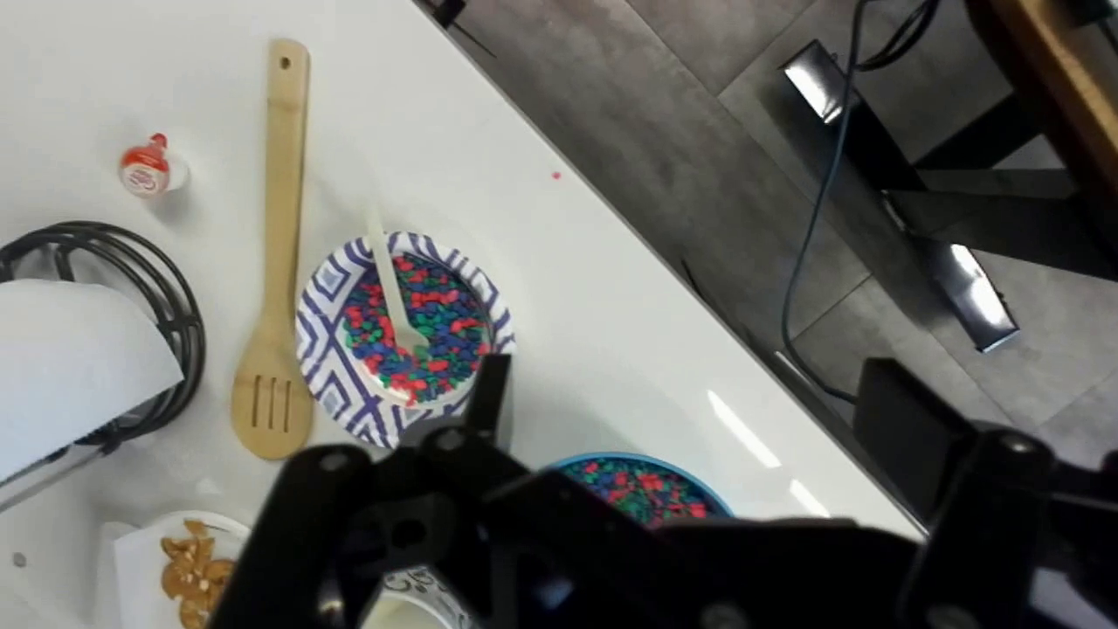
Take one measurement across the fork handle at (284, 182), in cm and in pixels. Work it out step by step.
True size ≈ 18.5 cm
Edge pixels: (281, 312), (289, 39)
Size in the image = √((289 - 281)² + (312 - 39)²) = 273 px
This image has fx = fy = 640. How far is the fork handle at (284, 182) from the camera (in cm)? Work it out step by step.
Depth = focal length · true size / size in the image = 640 · 18.5 / 273 = 43.4 cm
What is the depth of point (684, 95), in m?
1.21
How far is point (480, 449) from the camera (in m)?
0.12
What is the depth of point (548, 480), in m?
0.10
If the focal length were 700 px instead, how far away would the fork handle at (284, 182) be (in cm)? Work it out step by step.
Depth = focal length · true size / size in the image = 700 · 18.5 / 273 = 47.4 cm
